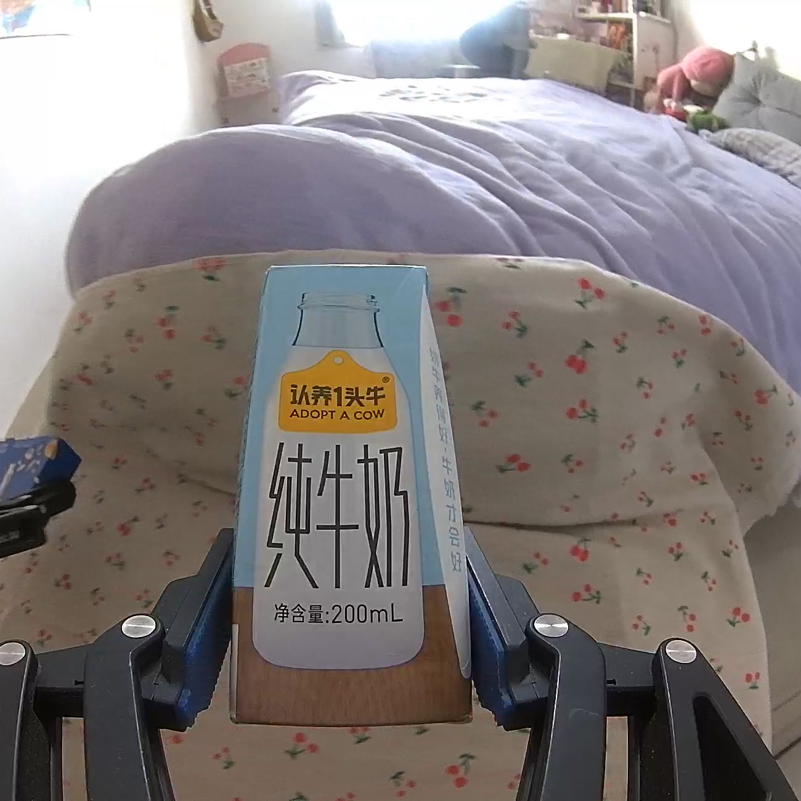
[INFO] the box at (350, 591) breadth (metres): 0.048
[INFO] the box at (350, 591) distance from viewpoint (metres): 0.082
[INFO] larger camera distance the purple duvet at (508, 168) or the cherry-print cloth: purple duvet
